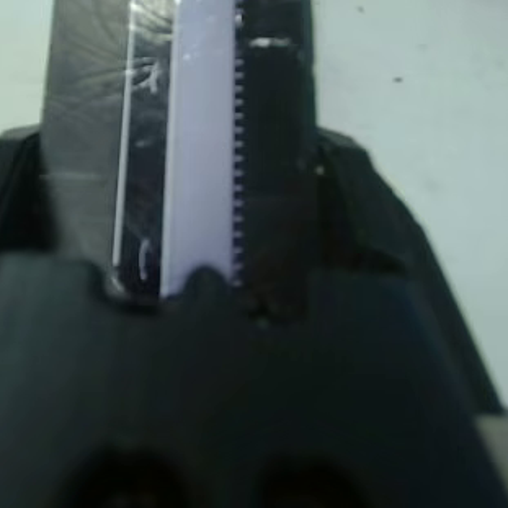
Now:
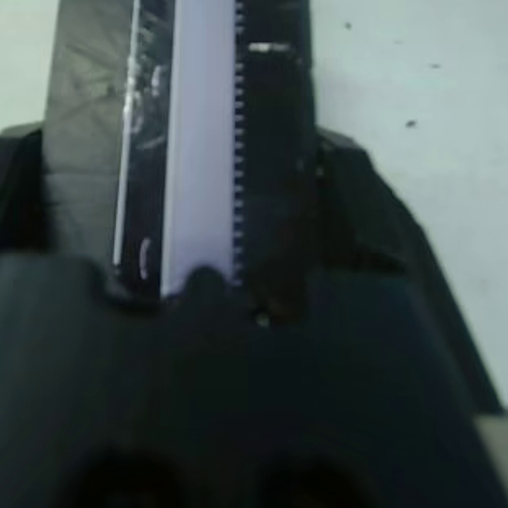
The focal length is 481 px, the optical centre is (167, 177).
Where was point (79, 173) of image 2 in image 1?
moved
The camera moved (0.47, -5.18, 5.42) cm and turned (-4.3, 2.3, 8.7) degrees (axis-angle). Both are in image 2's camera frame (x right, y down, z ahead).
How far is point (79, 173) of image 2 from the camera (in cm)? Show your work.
Same point in image 1: it moved, so can't triangulate
Depth by eye ≈ 9.9 cm
